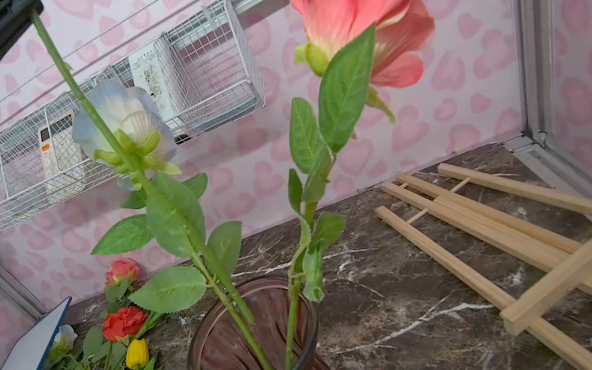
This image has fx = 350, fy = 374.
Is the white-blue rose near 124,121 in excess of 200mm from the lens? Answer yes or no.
yes
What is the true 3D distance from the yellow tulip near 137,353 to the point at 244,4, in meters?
It comes to 0.541m.
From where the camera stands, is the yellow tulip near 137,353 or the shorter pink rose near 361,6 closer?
The shorter pink rose is the nearer one.
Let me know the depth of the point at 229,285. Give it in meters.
I'd estimate 0.246m.
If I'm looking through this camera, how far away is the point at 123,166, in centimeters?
Roughly 27.4cm.
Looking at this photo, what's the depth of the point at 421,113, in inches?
26.4in or so.
